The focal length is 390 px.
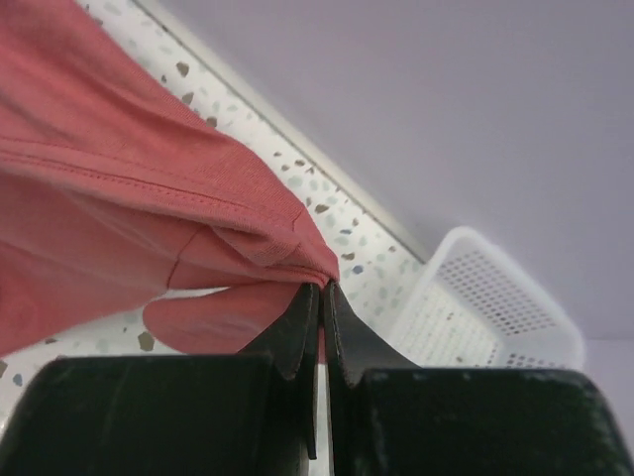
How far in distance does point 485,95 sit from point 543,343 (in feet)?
1.257

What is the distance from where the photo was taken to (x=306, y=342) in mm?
90

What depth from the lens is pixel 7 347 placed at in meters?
0.361

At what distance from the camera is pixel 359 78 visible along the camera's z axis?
0.407m

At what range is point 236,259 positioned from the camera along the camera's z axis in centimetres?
15.1

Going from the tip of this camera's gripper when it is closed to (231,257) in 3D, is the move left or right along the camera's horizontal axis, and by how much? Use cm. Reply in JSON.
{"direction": "left", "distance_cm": 3.5}

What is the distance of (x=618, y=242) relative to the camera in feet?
1.261

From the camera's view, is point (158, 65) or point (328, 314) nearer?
point (328, 314)

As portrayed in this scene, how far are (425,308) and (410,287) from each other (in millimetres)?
38

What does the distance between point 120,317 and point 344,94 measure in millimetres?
343

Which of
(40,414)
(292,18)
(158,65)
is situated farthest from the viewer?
(158,65)

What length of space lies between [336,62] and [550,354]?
47.8 centimetres

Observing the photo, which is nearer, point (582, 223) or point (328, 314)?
point (328, 314)

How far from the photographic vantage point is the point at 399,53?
0.357 metres

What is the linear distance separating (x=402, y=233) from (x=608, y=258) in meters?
0.249

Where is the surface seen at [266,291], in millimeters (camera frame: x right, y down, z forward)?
(-22, 18, 150)

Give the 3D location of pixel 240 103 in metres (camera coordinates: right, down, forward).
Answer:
(-0.111, -0.185, 0.511)

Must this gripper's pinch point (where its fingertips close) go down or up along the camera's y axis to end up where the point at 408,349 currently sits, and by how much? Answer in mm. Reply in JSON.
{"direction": "down", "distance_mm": 127}

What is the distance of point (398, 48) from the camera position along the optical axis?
354mm

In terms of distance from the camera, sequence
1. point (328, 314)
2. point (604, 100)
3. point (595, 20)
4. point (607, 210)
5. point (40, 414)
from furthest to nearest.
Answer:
1. point (607, 210)
2. point (604, 100)
3. point (595, 20)
4. point (328, 314)
5. point (40, 414)

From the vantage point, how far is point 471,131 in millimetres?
380

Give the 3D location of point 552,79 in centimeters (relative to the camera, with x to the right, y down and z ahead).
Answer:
(17.8, -12.9, 30.2)

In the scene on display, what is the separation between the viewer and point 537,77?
12.05 inches

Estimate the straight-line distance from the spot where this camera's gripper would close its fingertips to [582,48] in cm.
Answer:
27.3

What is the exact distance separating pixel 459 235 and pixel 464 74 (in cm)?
19.9

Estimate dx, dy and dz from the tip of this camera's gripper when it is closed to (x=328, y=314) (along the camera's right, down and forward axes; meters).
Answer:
(0.002, 0.002, -0.038)

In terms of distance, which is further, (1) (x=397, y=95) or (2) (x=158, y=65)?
(2) (x=158, y=65)
